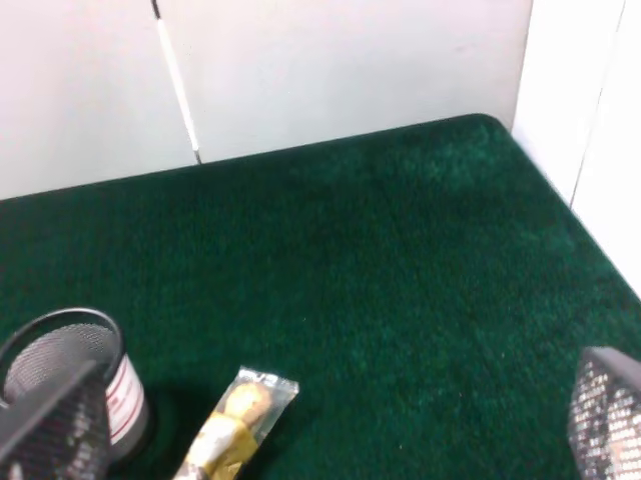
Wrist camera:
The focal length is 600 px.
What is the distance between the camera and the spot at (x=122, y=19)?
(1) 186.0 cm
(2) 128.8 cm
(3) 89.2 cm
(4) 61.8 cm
4
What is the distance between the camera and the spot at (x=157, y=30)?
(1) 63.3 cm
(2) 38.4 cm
1
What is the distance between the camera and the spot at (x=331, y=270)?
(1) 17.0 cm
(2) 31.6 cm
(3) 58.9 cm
3
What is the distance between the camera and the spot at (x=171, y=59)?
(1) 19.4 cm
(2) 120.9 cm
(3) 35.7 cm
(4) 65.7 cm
4
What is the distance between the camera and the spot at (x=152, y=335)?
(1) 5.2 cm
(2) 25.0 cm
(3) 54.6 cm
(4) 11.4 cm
3
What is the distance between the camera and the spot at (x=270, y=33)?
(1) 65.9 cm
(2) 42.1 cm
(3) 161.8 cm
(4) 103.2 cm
1
